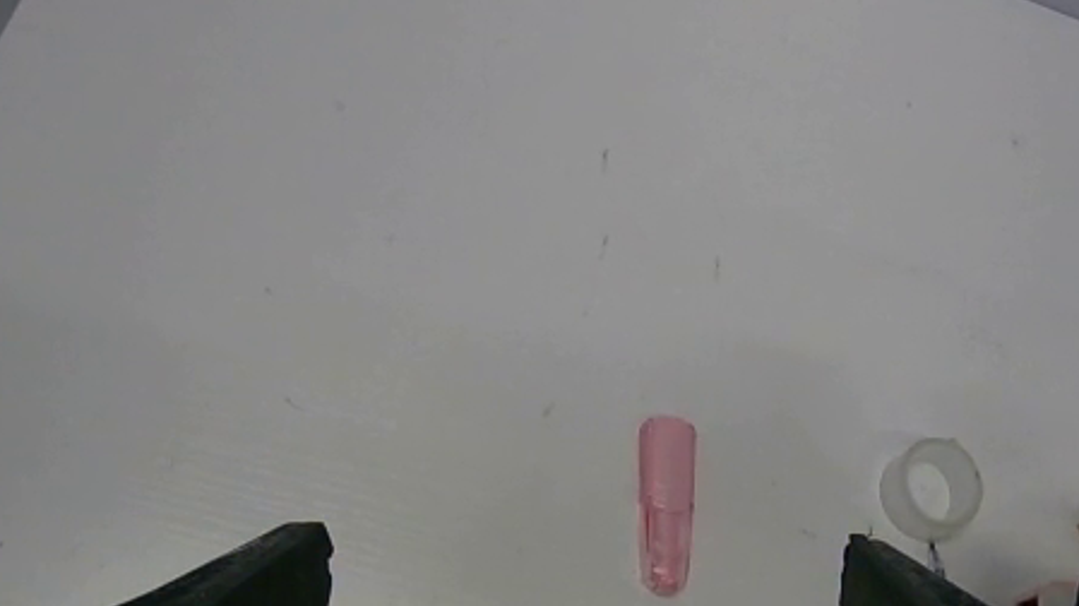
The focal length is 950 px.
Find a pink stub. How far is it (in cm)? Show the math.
Location: (669, 438)
Endpoints: (668, 417), (668, 595)
Size in pixels = 595 - 417 = 178 px
True size ≈ 8.5 cm
Distance from the camera = focal length × true size / size in pixels = 950 × 8.5 / 178 = 45.4 cm
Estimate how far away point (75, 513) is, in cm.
37.5
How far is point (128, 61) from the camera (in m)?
0.454
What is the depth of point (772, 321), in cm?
51.2
